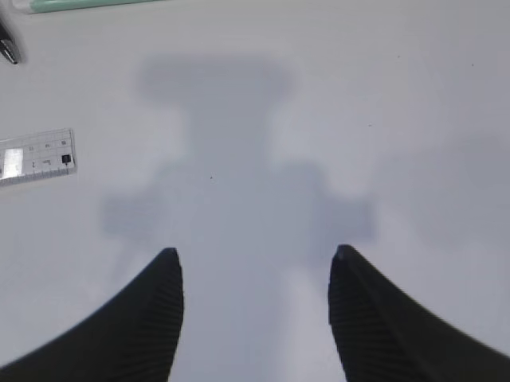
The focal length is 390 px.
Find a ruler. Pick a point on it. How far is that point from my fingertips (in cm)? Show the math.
Where the fingertips would meet: at (253, 258), depth ≈ 12.1 cm
Ruler: at (36, 156), depth ≈ 25.0 cm
Ahead = object depth - fingertip depth = 25.0 - 12.1 = 12.9 cm
Right of the fingertips ≈ -13.9 cm
Down from the fingertips ≈ -3.8 cm
Straight-line distance = √(ahead² + right² + down²) = √(12.9² + (-13.9)² + (-3.8)²) = 19.3 cm
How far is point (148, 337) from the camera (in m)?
0.086
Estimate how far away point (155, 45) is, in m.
0.256
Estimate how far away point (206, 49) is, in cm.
25.2
